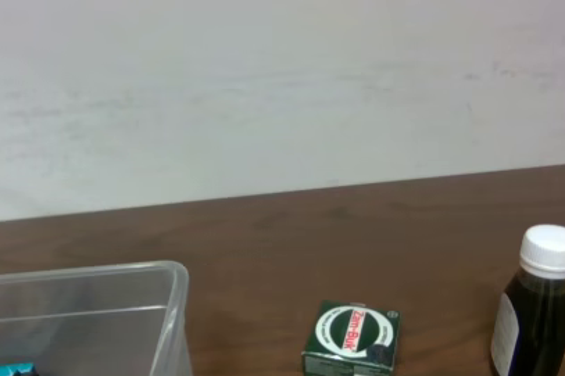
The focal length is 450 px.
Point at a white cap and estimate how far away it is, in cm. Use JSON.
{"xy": [551, 251], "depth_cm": 24.7}
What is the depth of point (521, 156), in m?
0.601
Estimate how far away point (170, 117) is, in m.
0.554
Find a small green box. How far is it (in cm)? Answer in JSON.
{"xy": [353, 339], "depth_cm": 32.1}
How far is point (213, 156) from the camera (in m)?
0.583
